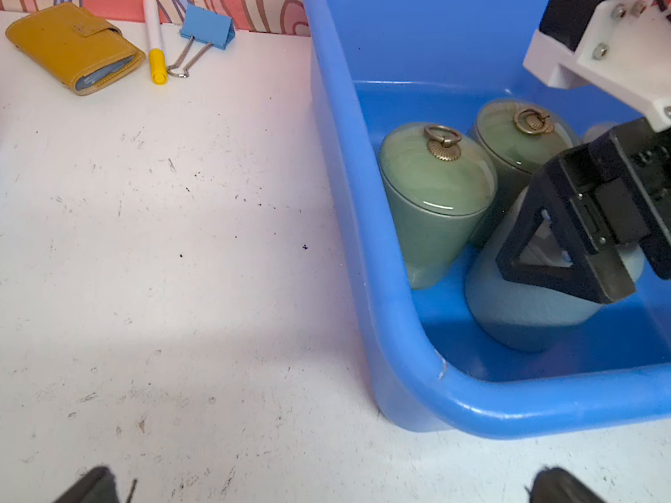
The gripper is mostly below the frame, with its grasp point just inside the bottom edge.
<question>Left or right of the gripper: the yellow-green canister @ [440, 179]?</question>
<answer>From what I can see, right.</answer>
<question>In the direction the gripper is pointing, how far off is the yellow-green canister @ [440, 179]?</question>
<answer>It's 7.6 inches.</answer>
